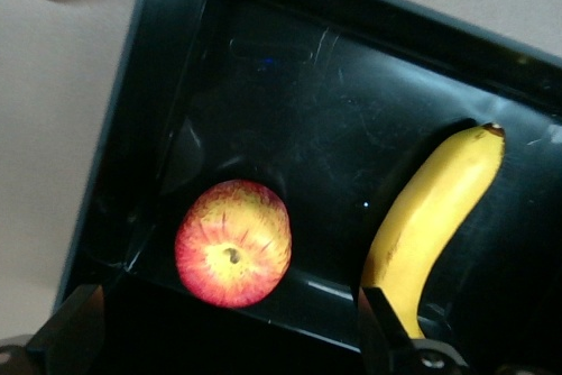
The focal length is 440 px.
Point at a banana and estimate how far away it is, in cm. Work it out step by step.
Pixel: (450, 183)
Opposite edges: (393, 203), (454, 231)
Span in the image = √((454 − 393)² + (231 − 203)²) = 67 px
Actual span ≈ 4.0 cm
Depth = focal length × actual span / span in the image = 440 × 4.0 / 67 = 26.3 cm
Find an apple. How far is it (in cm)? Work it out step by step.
Pixel: (233, 239)
Opposite edges: (233, 180), (233, 307)
Span in the image = 307 − 180 = 127 px
Actual span ≈ 7.6 cm
Depth = focal length × actual span / span in the image = 440 × 7.6 / 127 = 26.3 cm
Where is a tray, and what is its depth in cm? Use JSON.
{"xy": [283, 74], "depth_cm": 28.9}
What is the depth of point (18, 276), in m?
0.337
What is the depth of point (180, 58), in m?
0.277
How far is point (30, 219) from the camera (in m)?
0.326
